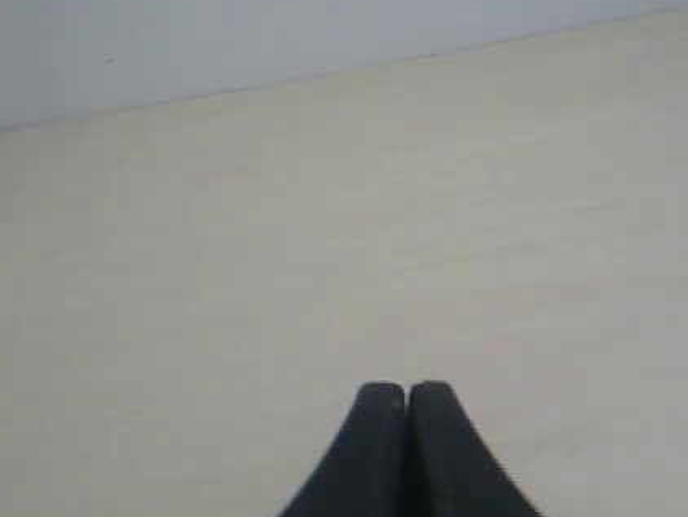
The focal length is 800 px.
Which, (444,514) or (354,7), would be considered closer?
(444,514)

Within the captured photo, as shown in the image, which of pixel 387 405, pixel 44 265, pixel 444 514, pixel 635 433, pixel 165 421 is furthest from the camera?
pixel 44 265

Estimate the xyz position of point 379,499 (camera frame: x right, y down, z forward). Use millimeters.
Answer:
(4, 25, 85)

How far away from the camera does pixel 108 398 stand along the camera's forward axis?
396mm

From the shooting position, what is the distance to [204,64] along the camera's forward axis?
66.6cm

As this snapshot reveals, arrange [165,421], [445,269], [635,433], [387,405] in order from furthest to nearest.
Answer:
[445,269]
[165,421]
[635,433]
[387,405]

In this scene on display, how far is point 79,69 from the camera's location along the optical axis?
2.166 feet

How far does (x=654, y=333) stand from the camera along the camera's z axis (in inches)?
14.75

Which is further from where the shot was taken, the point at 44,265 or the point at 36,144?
the point at 36,144

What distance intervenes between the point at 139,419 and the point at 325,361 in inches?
3.48

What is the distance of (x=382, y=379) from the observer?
37.8 centimetres

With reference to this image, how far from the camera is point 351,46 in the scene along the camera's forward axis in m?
0.67

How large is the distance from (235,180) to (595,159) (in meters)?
0.24

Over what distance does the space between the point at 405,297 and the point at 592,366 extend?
104 mm

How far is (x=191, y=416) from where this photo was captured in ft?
1.24

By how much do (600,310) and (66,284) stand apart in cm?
30.0

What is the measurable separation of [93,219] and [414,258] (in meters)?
0.22

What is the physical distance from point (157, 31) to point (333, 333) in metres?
0.35

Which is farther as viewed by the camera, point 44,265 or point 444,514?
point 44,265

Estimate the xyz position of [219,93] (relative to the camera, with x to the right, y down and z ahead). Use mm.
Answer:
(-104, -138, 678)

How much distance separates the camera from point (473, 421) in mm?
349

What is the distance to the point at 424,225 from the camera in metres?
0.47

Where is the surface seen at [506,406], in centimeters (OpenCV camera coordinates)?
(7.1, 6.5, 35.3)
